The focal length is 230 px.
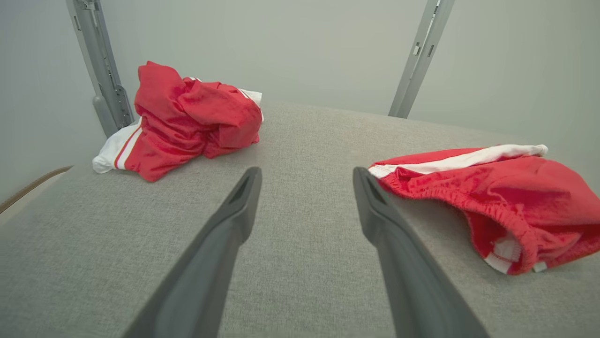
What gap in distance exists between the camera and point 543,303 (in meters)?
0.200

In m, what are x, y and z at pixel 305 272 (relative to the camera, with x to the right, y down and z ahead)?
(0.005, 0.097, 0.202)

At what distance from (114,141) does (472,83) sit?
0.980 meters

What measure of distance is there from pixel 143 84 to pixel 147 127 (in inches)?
2.03

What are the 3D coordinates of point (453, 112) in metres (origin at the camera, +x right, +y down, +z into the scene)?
(0.558, -0.177, 0.818)

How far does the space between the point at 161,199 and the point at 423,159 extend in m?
0.330

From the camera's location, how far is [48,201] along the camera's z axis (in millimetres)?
233

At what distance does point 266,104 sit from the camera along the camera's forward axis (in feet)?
1.542

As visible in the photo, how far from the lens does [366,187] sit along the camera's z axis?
0.292ft

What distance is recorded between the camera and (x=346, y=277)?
0.203 meters

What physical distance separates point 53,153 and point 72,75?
8.42 inches

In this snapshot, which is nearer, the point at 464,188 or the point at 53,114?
the point at 464,188

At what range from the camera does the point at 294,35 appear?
0.701 m

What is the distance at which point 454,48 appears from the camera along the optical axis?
70.2 cm

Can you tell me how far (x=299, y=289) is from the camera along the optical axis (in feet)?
0.629

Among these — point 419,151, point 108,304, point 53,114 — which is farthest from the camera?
point 53,114

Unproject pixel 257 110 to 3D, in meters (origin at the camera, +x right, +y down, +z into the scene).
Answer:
(-0.048, -0.059, 0.262)

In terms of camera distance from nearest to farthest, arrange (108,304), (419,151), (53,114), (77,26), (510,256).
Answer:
(108,304) → (510,256) → (419,151) → (53,114) → (77,26)

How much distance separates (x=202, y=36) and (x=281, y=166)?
64.1 cm

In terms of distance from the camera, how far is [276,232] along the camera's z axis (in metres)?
0.226

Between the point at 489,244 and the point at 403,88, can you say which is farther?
the point at 403,88

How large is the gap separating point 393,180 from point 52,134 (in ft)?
2.598

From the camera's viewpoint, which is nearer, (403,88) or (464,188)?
(464,188)
